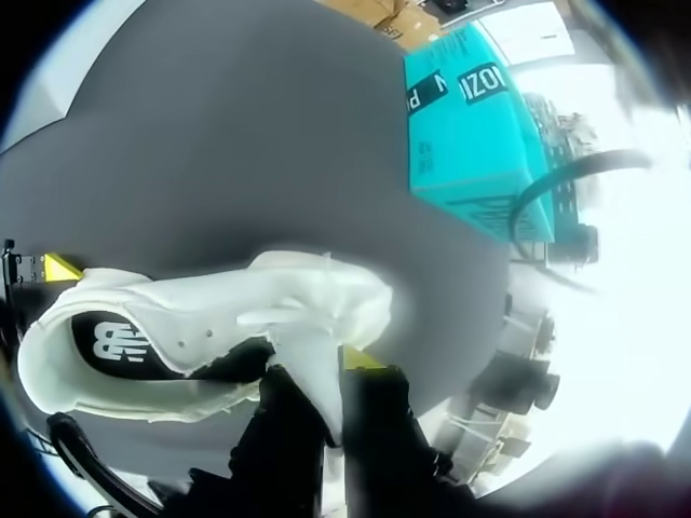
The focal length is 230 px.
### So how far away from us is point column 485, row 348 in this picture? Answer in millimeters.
Depth: 487 millimeters.

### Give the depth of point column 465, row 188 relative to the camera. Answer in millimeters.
Looks like 221 millimeters.

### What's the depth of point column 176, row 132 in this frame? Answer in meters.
Roughly 0.135 meters.

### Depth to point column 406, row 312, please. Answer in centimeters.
About 28.7 centimeters from the camera.

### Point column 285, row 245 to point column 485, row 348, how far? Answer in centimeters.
Roughly 58.3 centimeters in a straight line.

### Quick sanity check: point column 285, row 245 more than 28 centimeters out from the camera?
No

